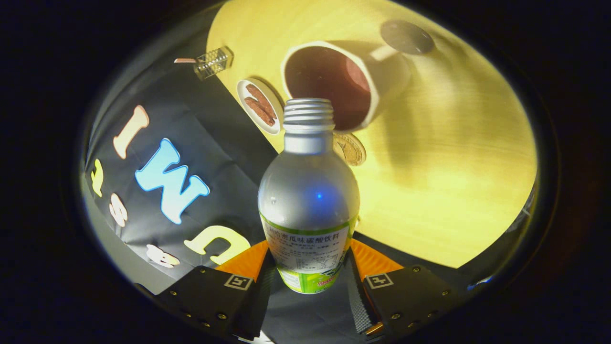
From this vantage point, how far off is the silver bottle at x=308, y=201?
74 millimetres
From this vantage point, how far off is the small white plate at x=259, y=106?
393 millimetres
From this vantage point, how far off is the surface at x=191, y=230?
557 millimetres
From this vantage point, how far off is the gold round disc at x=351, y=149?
312 millimetres
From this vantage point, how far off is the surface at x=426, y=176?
219 millimetres
